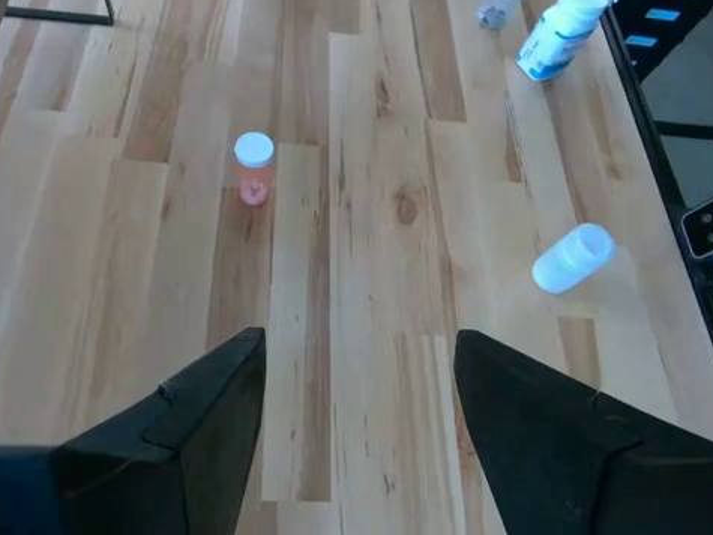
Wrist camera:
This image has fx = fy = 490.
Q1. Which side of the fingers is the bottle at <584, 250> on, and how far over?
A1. For the bottle at <584, 250>: 173 millimetres to the right.

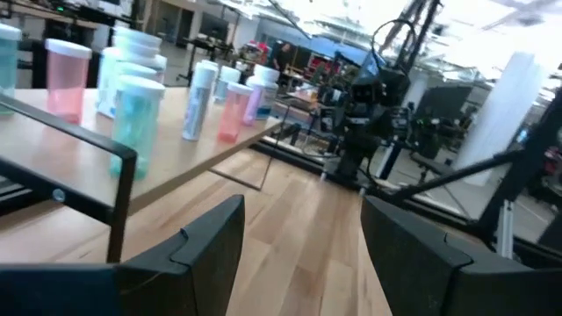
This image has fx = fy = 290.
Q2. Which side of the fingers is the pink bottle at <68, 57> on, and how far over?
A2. For the pink bottle at <68, 57>: 169 millimetres to the left.

